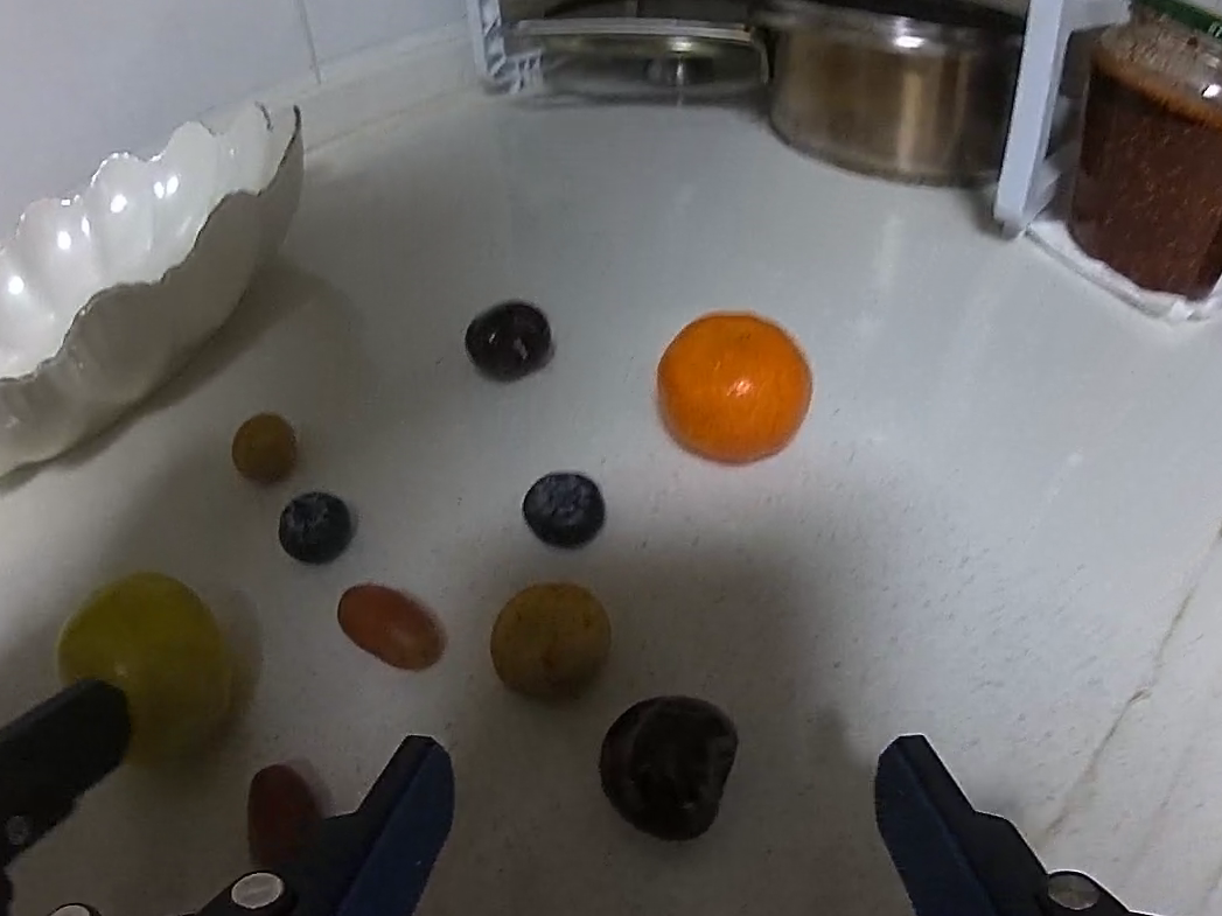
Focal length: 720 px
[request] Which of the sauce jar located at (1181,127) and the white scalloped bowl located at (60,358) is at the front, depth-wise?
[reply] white scalloped bowl
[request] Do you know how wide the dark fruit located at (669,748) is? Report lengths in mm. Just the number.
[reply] 25
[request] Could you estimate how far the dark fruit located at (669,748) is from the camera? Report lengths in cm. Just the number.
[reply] 13.7
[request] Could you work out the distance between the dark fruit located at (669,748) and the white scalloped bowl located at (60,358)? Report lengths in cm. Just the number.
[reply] 23.9
